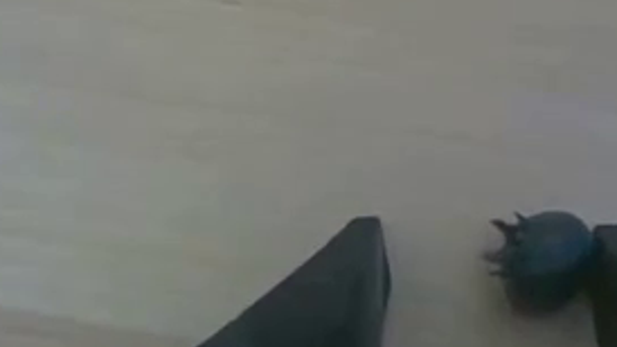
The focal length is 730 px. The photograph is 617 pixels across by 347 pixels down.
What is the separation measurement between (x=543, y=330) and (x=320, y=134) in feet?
0.133

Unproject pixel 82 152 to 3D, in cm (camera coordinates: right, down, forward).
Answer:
(-3.0, -0.3, 10.5)

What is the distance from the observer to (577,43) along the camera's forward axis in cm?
10.2

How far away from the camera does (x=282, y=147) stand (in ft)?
0.339

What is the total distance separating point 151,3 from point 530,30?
55 millimetres

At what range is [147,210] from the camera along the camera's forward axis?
4.05 inches

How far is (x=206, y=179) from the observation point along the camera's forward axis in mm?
103

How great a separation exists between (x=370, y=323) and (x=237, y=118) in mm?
35

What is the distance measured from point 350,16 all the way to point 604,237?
4.7cm

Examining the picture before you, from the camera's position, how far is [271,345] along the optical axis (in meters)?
0.067

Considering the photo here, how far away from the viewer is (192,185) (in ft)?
0.338

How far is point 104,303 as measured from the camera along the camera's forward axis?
10.1cm

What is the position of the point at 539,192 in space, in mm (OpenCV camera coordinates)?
(32, 3, 99)

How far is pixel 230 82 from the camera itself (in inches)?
4.15

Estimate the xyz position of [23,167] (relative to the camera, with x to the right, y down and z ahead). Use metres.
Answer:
(-0.037, -0.001, 0.105)

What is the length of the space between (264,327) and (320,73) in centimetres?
4.5

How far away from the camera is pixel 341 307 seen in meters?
0.074
